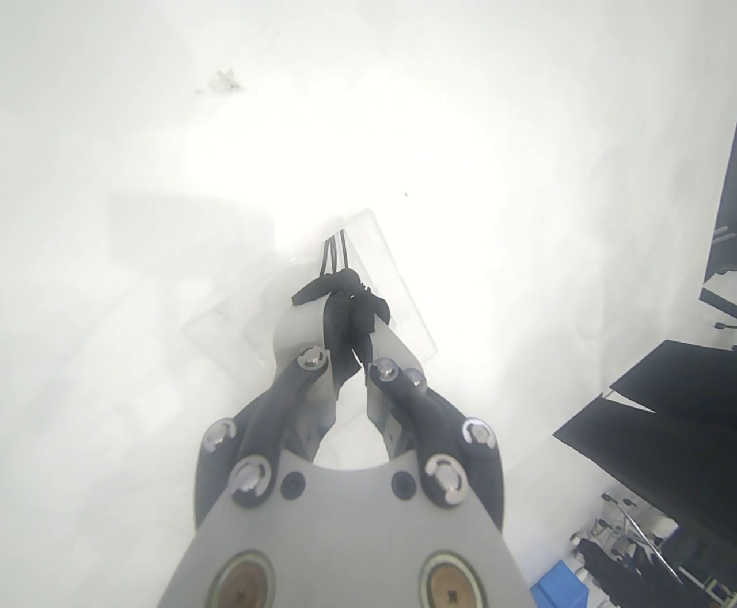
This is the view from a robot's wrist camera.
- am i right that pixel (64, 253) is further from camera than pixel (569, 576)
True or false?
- false
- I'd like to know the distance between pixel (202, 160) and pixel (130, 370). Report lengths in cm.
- 11.3 centimetres
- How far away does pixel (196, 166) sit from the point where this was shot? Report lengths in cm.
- 12.3 centimetres
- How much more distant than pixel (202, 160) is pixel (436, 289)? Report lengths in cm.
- 7.2 centimetres
